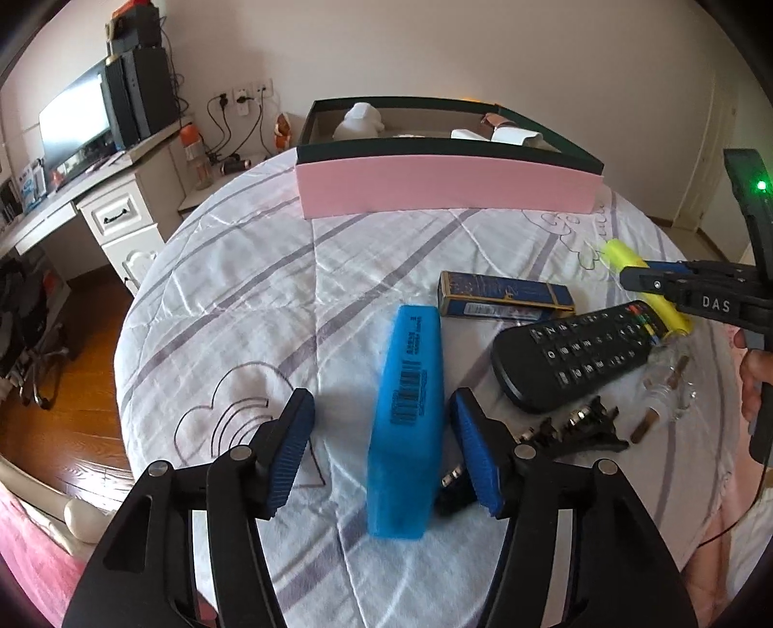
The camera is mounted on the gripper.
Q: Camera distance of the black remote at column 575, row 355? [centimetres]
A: About 12 centimetres.
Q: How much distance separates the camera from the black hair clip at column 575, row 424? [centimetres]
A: About 10 centimetres.
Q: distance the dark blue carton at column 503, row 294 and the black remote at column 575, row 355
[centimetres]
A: About 5 centimetres.
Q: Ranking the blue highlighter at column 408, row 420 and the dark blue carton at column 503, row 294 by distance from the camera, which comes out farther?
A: The dark blue carton.
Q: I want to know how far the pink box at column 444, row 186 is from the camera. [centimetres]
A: About 21 centimetres.
